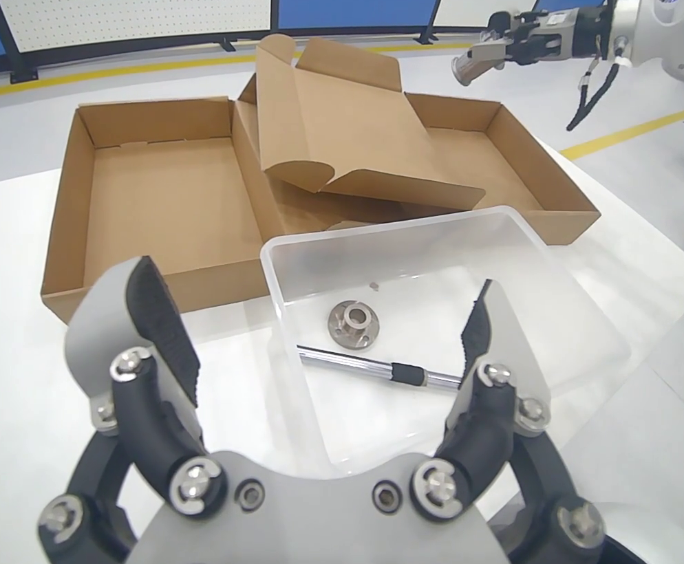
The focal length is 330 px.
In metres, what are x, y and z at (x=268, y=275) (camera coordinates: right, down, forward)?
(-0.063, -0.006, 0.281)

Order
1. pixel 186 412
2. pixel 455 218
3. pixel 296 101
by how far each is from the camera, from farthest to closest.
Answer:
1. pixel 296 101
2. pixel 455 218
3. pixel 186 412

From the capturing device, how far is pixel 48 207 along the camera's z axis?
380mm

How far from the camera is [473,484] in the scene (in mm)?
69

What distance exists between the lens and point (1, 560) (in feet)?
0.672

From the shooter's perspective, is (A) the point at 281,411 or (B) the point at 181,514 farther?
(A) the point at 281,411

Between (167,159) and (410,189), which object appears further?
(167,159)

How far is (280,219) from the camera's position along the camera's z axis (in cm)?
35.5

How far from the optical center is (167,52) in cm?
170.1

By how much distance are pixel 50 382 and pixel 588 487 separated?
4.026 feet

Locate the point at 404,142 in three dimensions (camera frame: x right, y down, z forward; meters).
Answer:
(0.090, -0.200, 0.475)

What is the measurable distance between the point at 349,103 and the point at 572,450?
1.093 metres

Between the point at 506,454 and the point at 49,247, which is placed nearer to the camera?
the point at 506,454

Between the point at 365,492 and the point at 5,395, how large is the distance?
1.240 feet

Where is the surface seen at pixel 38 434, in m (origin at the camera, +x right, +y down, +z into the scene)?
(-0.266, 0.136, 0.255)

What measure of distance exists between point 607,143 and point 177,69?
270.5cm

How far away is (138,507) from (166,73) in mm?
2043

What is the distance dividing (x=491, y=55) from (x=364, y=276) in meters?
0.323

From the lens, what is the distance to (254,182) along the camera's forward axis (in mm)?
421

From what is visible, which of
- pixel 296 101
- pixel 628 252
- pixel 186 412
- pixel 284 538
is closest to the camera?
pixel 284 538

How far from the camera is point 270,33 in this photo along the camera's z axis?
1.891 metres

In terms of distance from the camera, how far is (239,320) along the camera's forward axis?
353 millimetres

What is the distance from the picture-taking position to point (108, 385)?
78 mm
